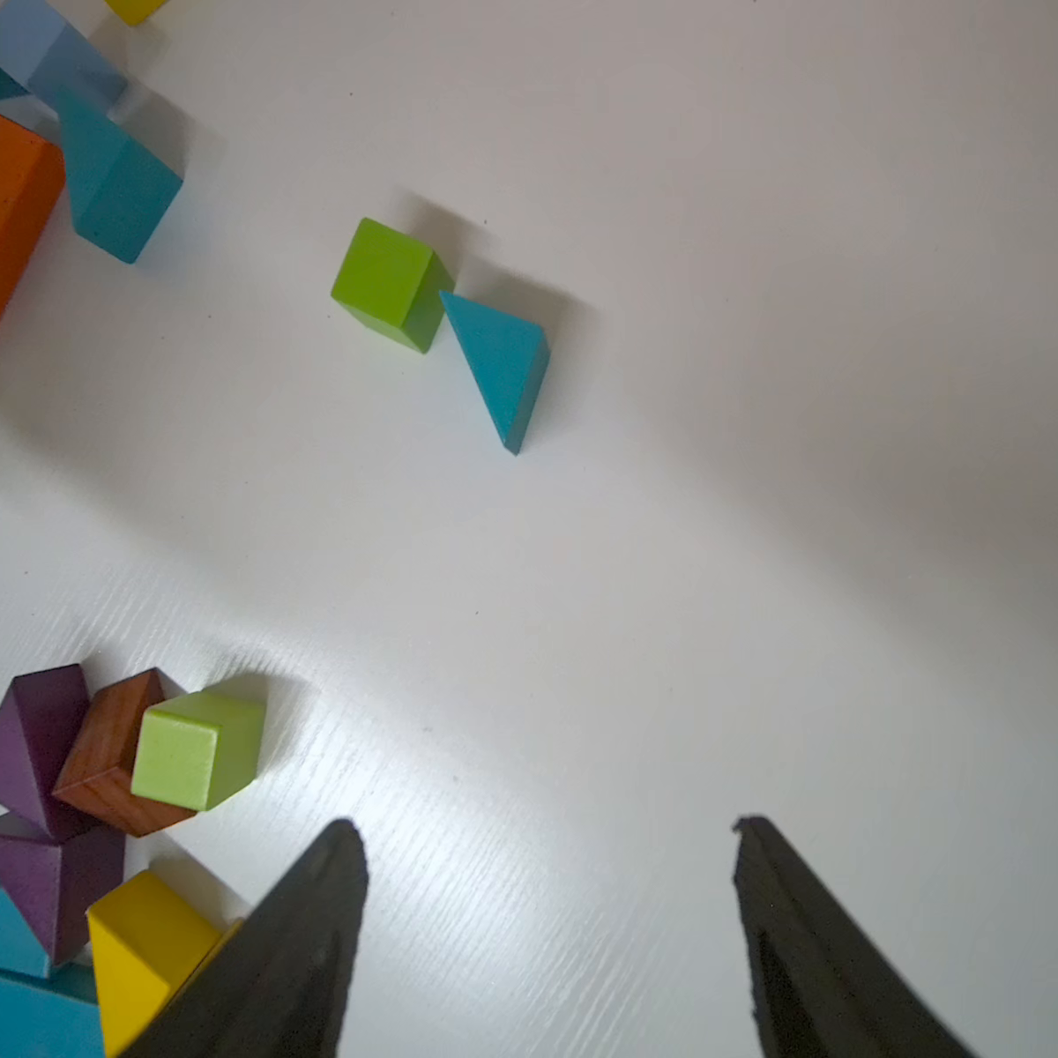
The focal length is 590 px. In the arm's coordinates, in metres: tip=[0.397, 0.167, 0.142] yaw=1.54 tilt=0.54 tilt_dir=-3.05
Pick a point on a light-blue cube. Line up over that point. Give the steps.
Light-blue cube: at (27, 38)
Where the gripper would land: (558, 688)
Offset right in the image ~ -0.210 m
Offset up in the image ~ 0.234 m
Image right, in the arm's axes = (cos(yaw), sin(yaw)) = (cos(1.54), sin(1.54)) = (0.031, 1.000)
Image up, in the arm's axes = (-sin(yaw), cos(yaw)) = (-1.000, 0.031)
Move = offset right * image right + offset up * image up = -0.210 * (0.031, 1.000) + 0.234 * (-1.000, 0.031) = (-0.241, -0.203) m
Target = tip + move = (0.397, 0.167) + (-0.241, -0.203) = (0.156, -0.036) m
Distance to move = sqrt((-0.241)**2 + (-0.203)**2) = 0.315 m
Lined up already (within 0.02 m)? 0.315 >= 0.02, so no
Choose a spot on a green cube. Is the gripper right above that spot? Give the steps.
Green cube: at (392, 280)
Where the gripper would land: (558, 688)
Offset right in the image ~ -0.060 m
Offset up in the image ~ 0.138 m
Image right, in the arm's axes = (cos(yaw), sin(yaw)) = (cos(1.54), sin(1.54)) = (0.031, 1.000)
Image up, in the arm's axes = (-sin(yaw), cos(yaw)) = (-1.000, 0.031)
Move = offset right * image right + offset up * image up = -0.060 * (0.031, 1.000) + 0.138 * (-1.000, 0.031) = (-0.140, -0.056) m
Target = tip + move = (0.397, 0.167) + (-0.140, -0.056) = (0.257, 0.111) m
Distance to move = sqrt((-0.140)**2 + (-0.056)**2) = 0.151 m
Lined up (within 0.02 m)? 0.151 >= 0.02, so no
